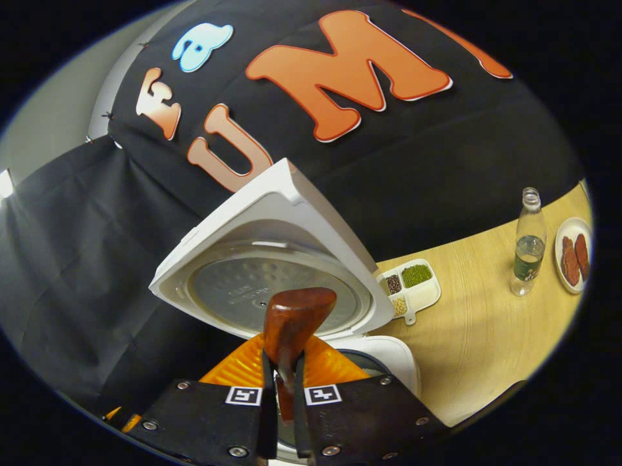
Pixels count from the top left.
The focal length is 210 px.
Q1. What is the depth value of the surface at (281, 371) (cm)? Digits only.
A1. 9.2

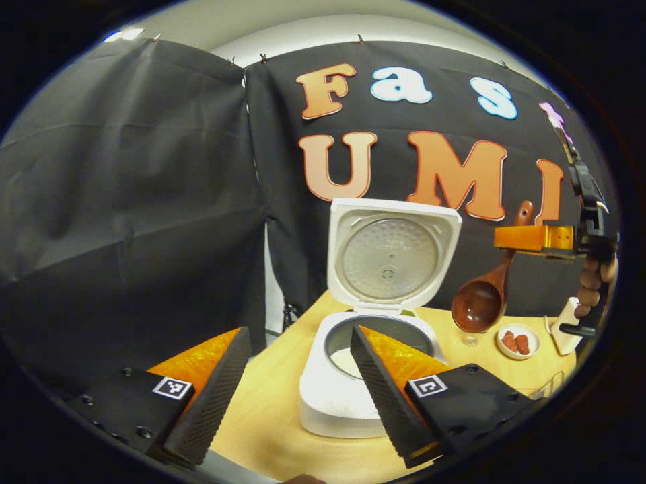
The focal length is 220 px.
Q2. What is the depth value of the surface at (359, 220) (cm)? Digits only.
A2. 36.1

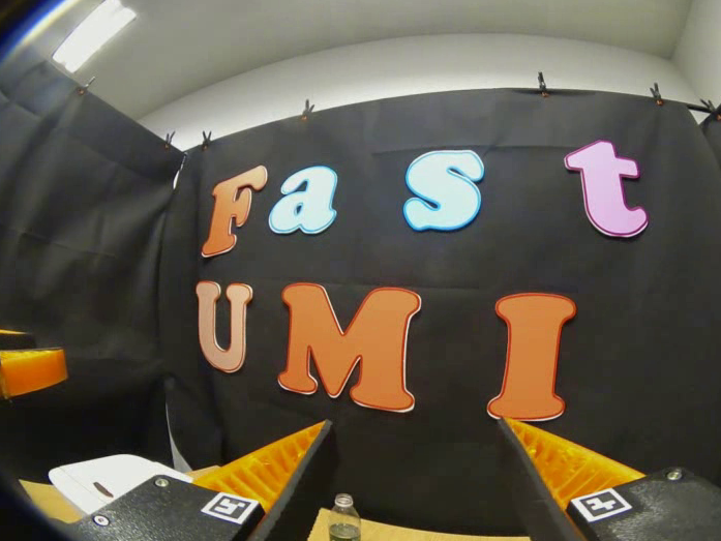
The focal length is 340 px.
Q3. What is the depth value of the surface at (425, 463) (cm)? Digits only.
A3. 58.9

